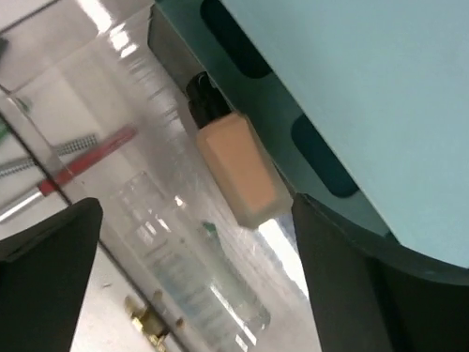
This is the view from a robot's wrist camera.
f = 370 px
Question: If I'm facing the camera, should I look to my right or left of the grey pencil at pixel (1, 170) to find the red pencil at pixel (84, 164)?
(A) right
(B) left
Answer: B

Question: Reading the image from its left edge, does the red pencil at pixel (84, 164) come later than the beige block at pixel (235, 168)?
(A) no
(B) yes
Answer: A

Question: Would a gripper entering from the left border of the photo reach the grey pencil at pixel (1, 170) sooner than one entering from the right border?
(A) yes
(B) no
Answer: A

